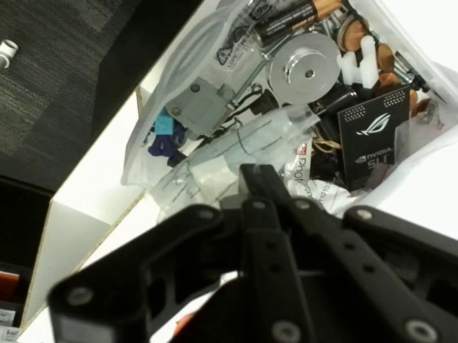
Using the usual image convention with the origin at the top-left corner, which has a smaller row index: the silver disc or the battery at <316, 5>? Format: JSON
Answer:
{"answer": "the battery"}
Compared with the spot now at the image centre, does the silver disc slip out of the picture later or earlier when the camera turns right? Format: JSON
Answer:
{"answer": "later"}
